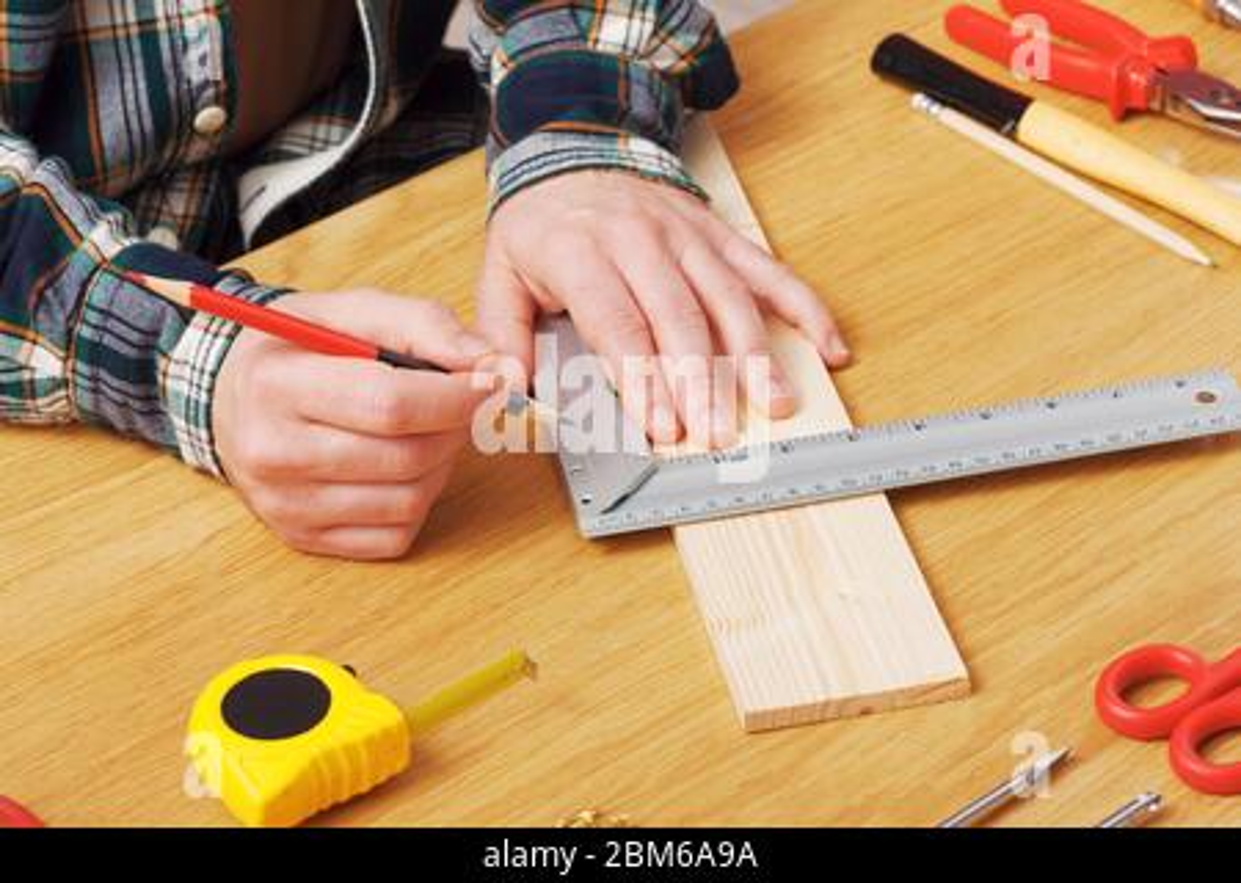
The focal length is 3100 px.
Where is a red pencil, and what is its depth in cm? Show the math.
Location: (296, 326)
Opposite edges: (125, 277), (550, 409)
Span in pixels = sqrt((550 - 125)^2 + (409 - 277)^2) = 445 px
Real span ≈ 17.7 cm
Depth = focal length * real span / span in pixels = 3100 * 17.7 / 445 = 123.3 cm
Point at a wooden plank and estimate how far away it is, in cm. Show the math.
Location: (812, 561)
Opposite edges: (701, 120), (845, 716)
Span in pixels = sqrt((845 - 701)^2 + (716 - 120)^2) = 613 px
Real span ≈ 23.7 cm
Depth = focal length * real span / span in pixels = 3100 * 23.7 / 613 = 119.9 cm
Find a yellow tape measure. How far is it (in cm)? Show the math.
Location: (313, 732)
Opposite edges: (191, 760), (533, 674)
Span in pixels = sqrt((533 - 191)^2 + (760 - 674)^2) = 353 px
Real span ≈ 12.8 cm
Depth = focal length * real span / span in pixels = 3100 * 12.8 / 353 = 112.4 cm
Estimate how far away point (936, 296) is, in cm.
135.3
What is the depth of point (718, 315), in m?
1.330
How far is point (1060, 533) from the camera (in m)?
1.231
